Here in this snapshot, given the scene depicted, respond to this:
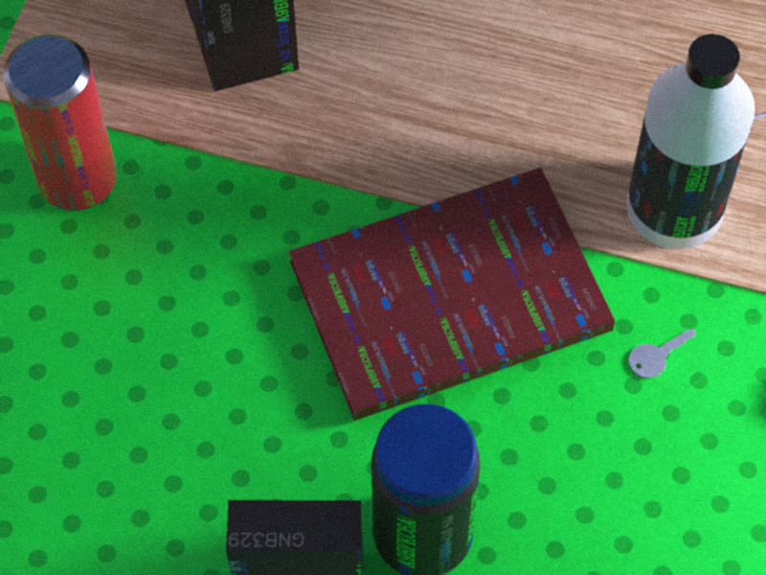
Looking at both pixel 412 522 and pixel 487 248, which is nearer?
pixel 412 522

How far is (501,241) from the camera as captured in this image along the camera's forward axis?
125.1 cm

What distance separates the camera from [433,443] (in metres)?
1.061

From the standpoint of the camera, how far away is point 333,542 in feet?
3.559

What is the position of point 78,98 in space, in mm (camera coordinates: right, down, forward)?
(-185, -115, 1175)

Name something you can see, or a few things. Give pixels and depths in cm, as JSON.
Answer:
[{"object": "jar", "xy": [424, 490], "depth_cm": 104.8}, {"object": "bottle", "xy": [690, 146], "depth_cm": 115.5}]

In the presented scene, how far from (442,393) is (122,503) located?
0.211 m

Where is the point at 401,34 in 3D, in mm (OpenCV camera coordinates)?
(13, -175, 1343)

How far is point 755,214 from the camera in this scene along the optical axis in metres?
1.276

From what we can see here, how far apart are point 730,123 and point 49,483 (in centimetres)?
46.8

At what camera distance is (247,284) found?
125.8cm

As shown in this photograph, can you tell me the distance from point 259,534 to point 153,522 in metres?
0.118

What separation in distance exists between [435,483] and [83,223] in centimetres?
35.4

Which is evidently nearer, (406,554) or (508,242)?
(406,554)

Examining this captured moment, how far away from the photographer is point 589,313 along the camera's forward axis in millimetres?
1227

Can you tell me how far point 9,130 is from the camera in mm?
1313

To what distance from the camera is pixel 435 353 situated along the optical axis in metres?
1.215

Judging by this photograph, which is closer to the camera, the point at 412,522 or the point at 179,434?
the point at 412,522
